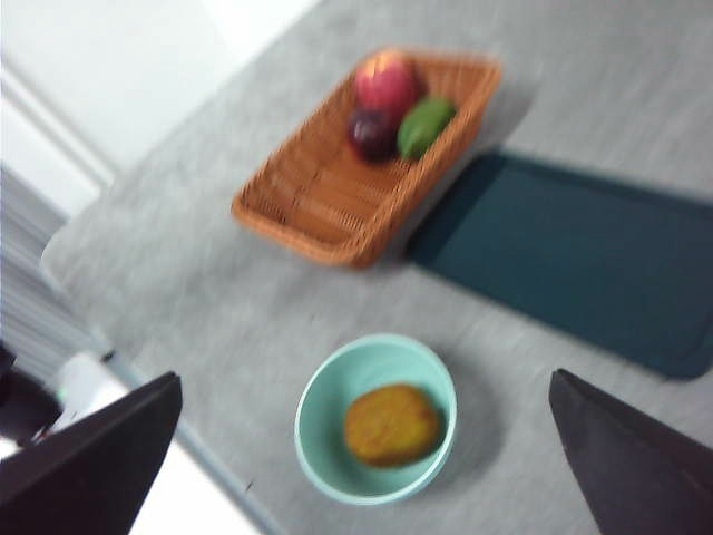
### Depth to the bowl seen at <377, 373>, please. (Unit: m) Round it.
0.41 m

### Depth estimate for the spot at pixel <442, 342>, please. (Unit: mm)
433 mm

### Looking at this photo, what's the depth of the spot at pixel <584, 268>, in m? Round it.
0.42 m

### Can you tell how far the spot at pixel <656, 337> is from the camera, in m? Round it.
0.37 m

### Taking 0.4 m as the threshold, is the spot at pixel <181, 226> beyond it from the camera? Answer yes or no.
yes

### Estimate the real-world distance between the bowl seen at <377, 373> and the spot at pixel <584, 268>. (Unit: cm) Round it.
19 cm

